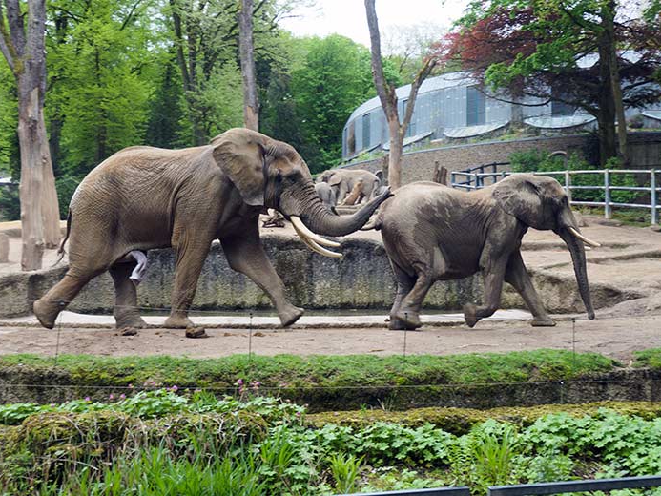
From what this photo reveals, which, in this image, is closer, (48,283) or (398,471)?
(398,471)

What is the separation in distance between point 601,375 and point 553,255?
31.5ft

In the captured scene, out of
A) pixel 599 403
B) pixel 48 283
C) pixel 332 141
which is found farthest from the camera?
pixel 332 141

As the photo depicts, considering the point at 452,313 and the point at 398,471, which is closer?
the point at 398,471

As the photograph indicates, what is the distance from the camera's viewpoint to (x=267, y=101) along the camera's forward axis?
1932 inches

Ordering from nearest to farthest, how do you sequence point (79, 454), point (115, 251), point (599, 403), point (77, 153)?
point (79, 454) → point (599, 403) → point (115, 251) → point (77, 153)

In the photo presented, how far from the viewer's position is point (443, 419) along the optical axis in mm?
6421

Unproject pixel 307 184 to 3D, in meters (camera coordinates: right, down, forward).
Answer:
(-0.28, -0.78, 10.58)

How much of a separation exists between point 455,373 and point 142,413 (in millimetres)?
2871

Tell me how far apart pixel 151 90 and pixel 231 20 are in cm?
586

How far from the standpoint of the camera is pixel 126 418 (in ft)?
18.3

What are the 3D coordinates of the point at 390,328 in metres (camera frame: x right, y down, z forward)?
(0.78, 1.05, 11.15)

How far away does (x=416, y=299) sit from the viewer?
10913 mm

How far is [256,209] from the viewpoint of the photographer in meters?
10.5

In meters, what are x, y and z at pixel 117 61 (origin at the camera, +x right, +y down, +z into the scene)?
(-9.98, -8.76, 40.48)

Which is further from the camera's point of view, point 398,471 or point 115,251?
point 115,251

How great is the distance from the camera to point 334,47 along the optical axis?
64754mm

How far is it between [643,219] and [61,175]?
96.8ft

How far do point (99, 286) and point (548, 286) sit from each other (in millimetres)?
7903

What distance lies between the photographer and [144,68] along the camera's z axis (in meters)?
44.2

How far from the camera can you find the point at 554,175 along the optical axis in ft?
93.1

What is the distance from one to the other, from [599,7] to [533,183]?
17152mm

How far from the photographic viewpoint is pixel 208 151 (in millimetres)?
10721
